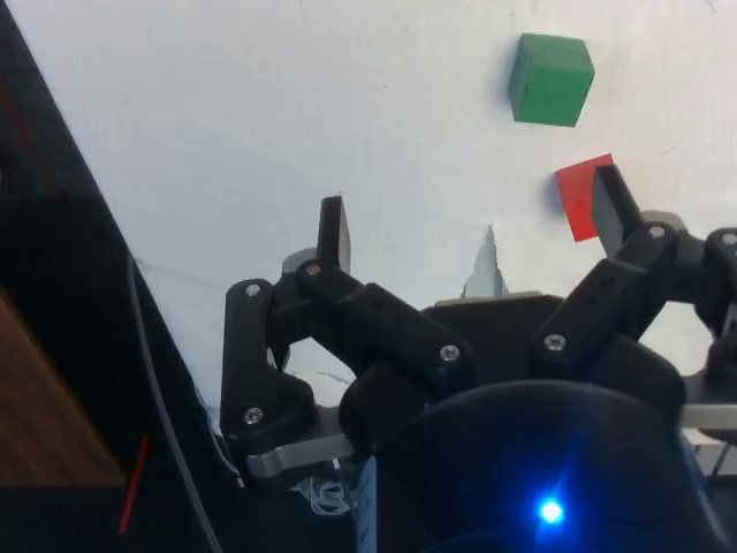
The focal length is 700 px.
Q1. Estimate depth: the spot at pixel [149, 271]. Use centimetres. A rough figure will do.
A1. Maybe 75cm.

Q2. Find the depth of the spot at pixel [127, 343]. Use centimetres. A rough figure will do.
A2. Maybe 137cm.

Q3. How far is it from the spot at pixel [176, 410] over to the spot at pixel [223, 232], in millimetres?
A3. Just about 625mm.

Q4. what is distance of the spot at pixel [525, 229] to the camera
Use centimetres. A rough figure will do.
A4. 69cm.

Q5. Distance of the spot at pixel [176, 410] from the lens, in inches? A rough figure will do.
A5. About 49in from the camera.

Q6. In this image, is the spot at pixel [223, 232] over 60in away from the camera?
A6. Nope.

